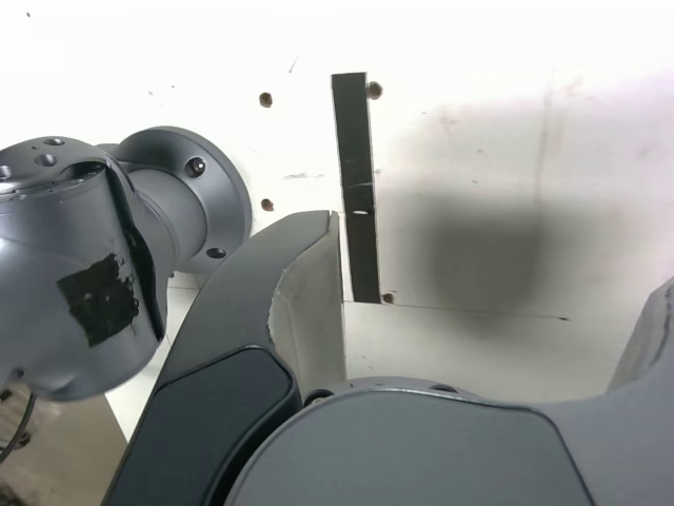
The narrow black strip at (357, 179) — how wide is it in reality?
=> 20 millimeters
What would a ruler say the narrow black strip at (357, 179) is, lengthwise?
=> 149 millimeters
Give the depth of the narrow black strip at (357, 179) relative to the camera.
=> 249 millimeters
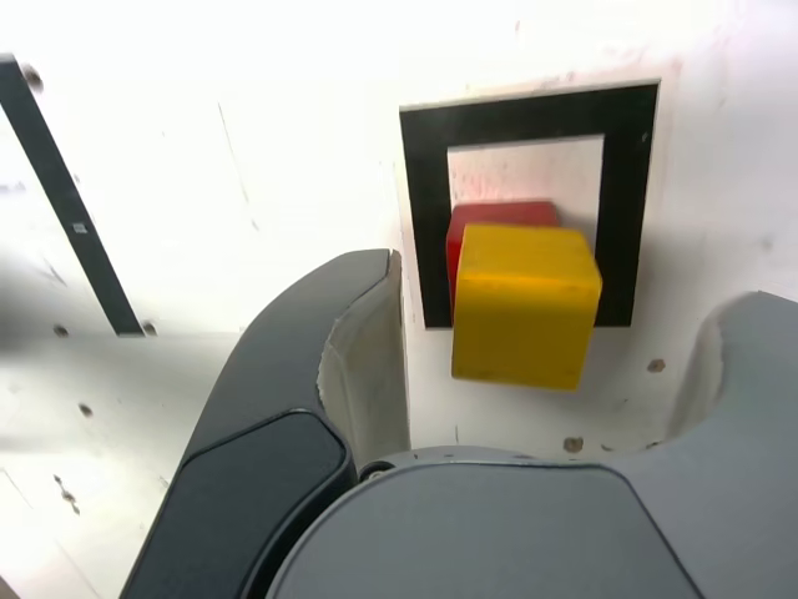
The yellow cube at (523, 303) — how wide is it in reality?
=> 40 millimeters
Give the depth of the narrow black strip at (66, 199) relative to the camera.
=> 249 millimeters
